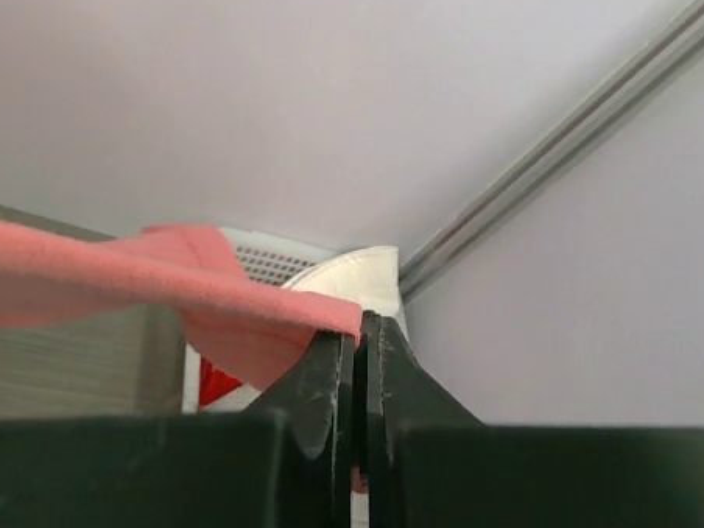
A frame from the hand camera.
What's the distance from my viewpoint to the spot at pixel (164, 379) (inches)? Format: JSON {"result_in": 26.7}
What's the distance from my viewpoint to the spot at pixel (31, 112) (inches)? Format: JSON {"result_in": 22.7}
Estimate depth: the spot at pixel (268, 251). Report lengths in inches. Format: JSON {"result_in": 28.3}
